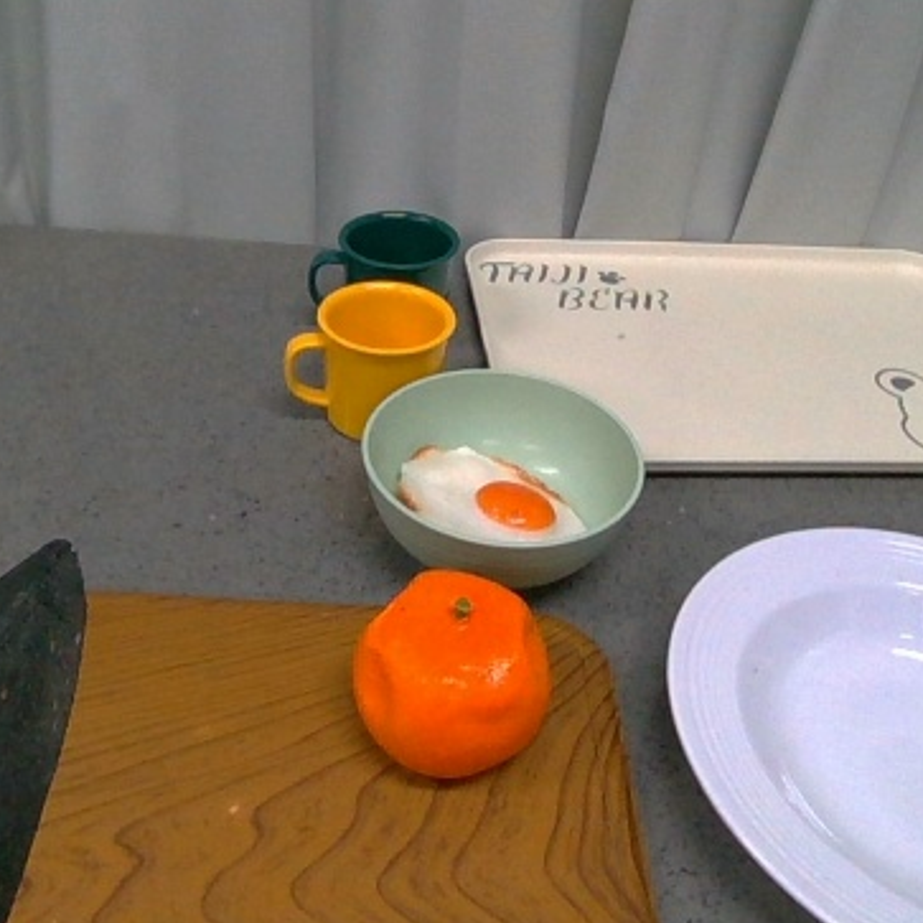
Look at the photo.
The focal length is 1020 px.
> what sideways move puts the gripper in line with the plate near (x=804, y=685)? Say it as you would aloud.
right by sixteen centimetres
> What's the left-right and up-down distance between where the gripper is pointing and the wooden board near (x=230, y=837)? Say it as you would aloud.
left by seven centimetres, down by twenty-five centimetres
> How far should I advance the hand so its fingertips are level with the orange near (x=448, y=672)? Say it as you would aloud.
eighteen centimetres
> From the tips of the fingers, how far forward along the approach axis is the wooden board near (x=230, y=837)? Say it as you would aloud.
fifteen centimetres
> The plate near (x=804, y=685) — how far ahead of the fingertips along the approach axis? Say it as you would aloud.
twenty-three centimetres
